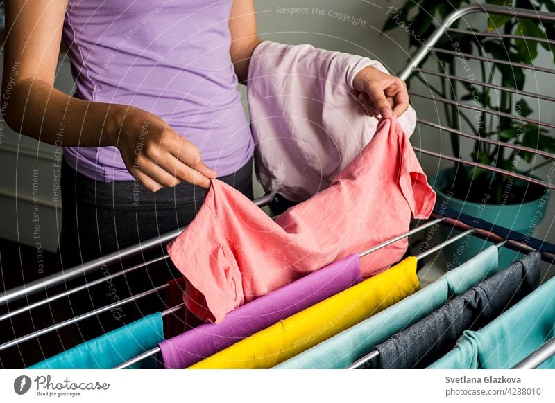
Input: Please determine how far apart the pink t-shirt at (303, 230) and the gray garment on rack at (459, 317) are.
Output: Around 0.27 m
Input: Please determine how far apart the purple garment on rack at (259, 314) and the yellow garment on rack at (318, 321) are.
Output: Around 0.09 m
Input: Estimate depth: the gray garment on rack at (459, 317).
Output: Around 1.45 m
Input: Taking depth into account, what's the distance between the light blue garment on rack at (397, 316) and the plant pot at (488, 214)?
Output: Around 1.23 m
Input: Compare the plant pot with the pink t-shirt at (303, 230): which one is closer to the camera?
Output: The pink t-shirt
